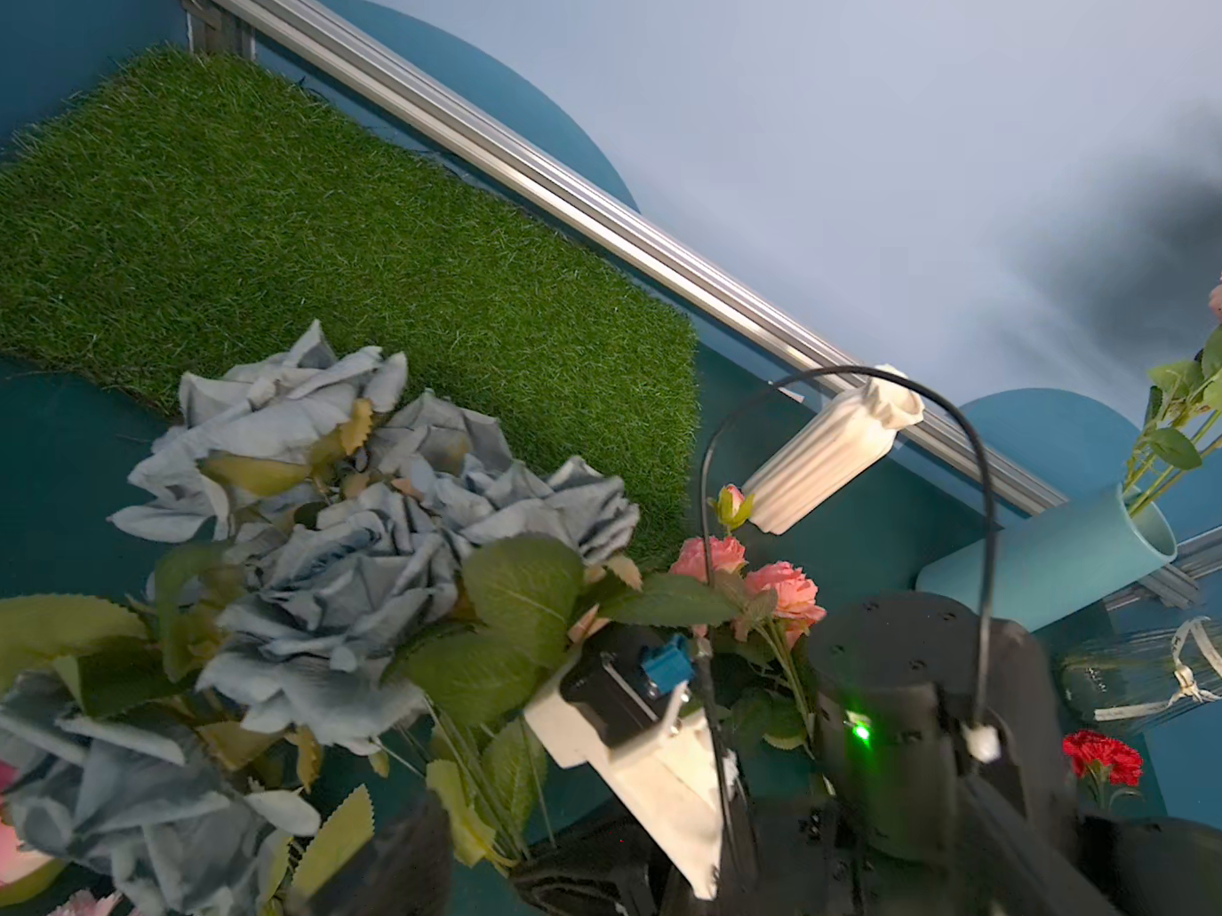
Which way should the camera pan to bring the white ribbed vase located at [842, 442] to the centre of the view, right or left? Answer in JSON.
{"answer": "right"}
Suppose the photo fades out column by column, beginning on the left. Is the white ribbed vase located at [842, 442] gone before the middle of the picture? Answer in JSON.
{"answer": "no"}
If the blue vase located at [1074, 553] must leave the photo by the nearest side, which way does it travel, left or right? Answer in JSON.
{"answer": "right"}
